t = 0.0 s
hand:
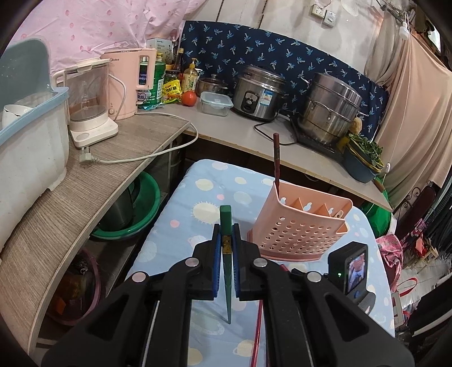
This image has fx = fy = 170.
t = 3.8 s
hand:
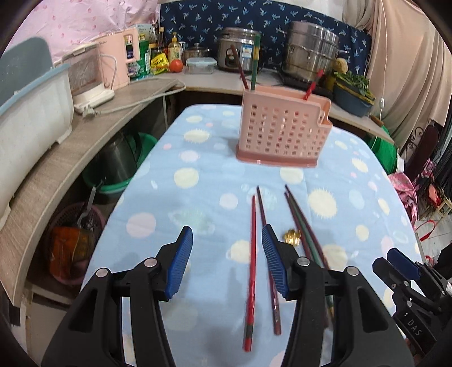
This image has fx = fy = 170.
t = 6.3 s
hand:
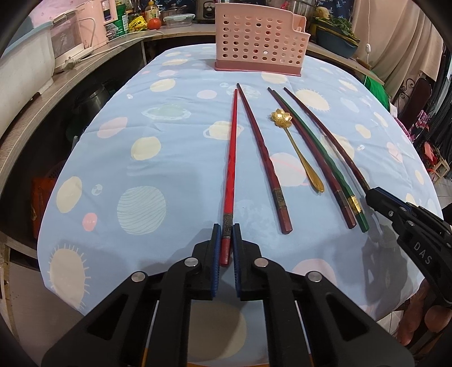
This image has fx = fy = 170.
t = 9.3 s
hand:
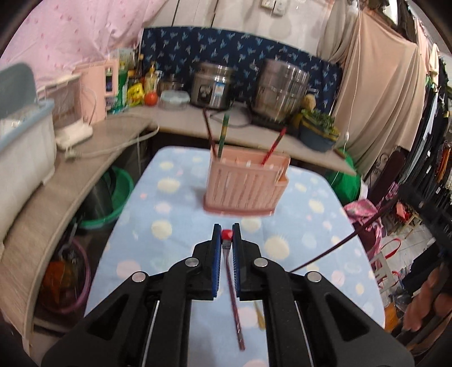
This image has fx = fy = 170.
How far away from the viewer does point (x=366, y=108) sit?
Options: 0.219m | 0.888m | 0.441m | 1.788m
0.888m
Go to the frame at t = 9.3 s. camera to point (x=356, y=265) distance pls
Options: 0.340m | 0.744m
0.340m
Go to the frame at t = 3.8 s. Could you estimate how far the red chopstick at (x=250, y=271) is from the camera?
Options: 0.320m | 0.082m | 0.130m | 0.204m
0.204m
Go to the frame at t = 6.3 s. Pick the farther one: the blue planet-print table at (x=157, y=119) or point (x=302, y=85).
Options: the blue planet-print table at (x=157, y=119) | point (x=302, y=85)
point (x=302, y=85)
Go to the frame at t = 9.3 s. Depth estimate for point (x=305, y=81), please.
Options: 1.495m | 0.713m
0.713m
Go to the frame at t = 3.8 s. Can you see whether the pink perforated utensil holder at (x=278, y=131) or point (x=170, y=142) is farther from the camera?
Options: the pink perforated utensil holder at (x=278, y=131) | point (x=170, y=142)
point (x=170, y=142)
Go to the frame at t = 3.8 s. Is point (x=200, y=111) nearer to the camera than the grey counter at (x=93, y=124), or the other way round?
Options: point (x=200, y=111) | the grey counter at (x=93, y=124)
the grey counter at (x=93, y=124)
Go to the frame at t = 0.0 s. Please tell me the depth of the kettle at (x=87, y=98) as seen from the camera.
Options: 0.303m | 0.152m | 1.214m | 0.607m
0.303m
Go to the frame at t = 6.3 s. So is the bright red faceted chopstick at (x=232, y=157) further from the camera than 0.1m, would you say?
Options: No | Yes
Yes
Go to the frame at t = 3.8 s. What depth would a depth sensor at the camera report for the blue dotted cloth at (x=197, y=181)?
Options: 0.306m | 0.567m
0.306m
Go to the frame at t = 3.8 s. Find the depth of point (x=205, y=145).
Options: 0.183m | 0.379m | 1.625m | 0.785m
0.379m
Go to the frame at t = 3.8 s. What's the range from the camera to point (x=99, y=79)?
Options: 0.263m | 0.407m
0.407m
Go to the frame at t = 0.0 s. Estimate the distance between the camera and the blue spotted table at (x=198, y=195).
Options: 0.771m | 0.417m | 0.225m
0.417m
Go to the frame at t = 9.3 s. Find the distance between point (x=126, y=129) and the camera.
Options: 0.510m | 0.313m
0.510m
